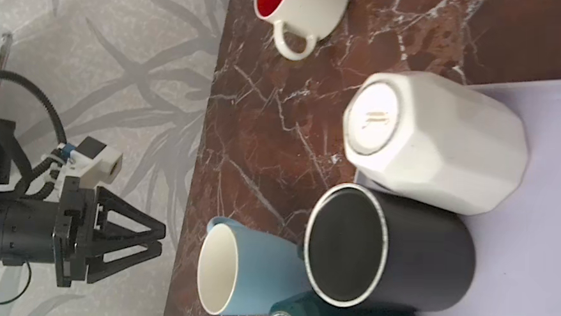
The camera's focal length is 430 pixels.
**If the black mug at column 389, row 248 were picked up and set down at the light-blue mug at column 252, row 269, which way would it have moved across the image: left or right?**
left

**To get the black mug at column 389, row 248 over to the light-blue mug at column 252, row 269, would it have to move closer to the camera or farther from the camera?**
farther

